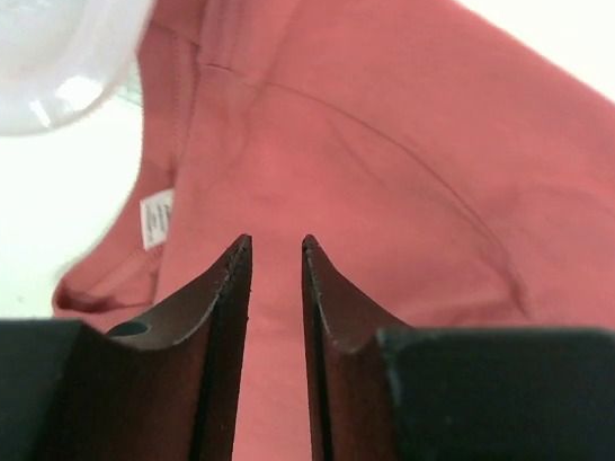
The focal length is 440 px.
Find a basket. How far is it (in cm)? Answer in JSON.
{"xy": [30, 33], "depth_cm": 20.2}
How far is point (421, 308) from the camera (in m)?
0.249
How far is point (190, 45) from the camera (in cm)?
20.4
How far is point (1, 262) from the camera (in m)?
0.242
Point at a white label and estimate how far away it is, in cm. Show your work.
Position in the image: (157, 220)
Endpoints: (140, 219), (169, 219)
Apparent size = 169 - 140 = 29 px
Real size ~ 1.6 cm
Distance = focal length * real size / apparent size = 440 * 1.6 / 29 = 24.3 cm
